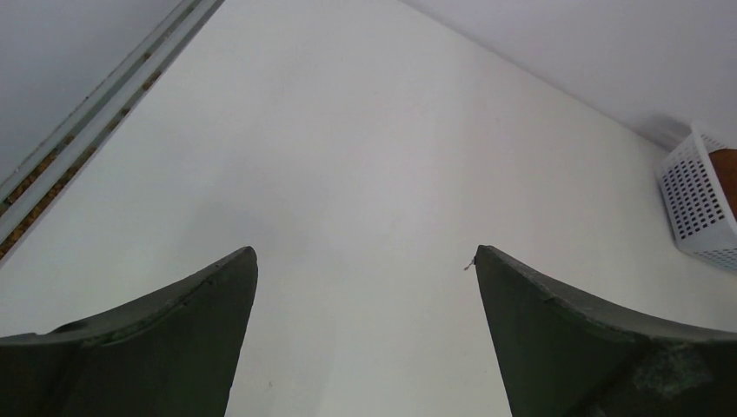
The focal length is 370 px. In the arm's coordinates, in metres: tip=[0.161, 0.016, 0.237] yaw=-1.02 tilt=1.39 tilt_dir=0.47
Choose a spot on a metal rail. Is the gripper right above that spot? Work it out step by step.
Metal rail: pixel (87, 113)
Where the gripper would land: (271, 342)
Gap right in the picture ~ -0.219 m
Gap up in the picture ~ 0.226 m
Picture right, in the arm's axes = (cos(yaw), sin(yaw)) = (cos(-1.02), sin(-1.02)) = (0.523, -0.852)
Picture up, in the arm's axes = (-sin(yaw), cos(yaw)) = (0.852, 0.523)
Move = gap right * picture right + gap up * picture up = -0.219 * (0.523, -0.852) + 0.226 * (0.852, 0.523) = (0.078, 0.305) m
New position = tip + move = (0.161, 0.016) + (0.078, 0.305) = (0.239, 0.321) m
Length of the move = sqrt(0.078**2 + 0.305**2) = 0.315 m
Lined up (within 0.02 m)? 0.315 >= 0.02, so no
